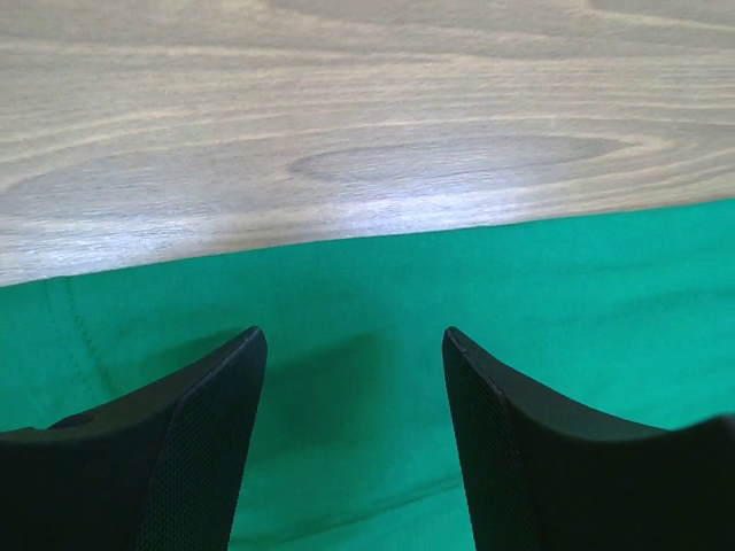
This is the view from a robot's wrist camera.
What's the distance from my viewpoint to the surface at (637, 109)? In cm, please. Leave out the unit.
21.1
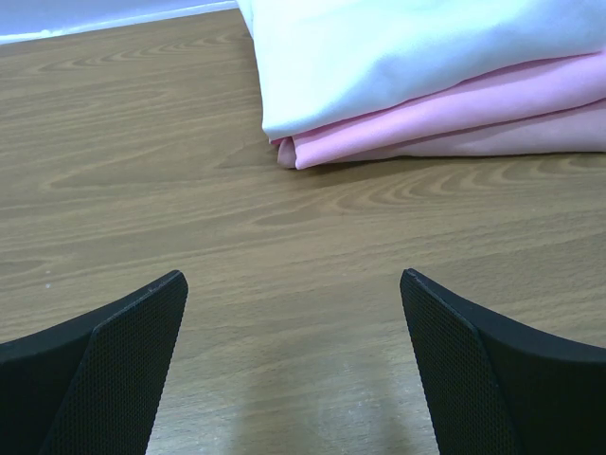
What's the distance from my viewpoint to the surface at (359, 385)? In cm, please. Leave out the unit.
19.1
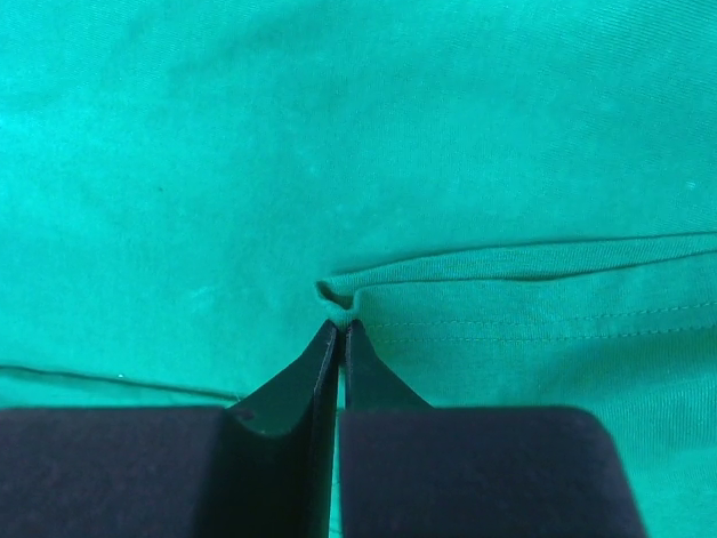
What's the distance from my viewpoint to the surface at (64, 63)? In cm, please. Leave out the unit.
15.3
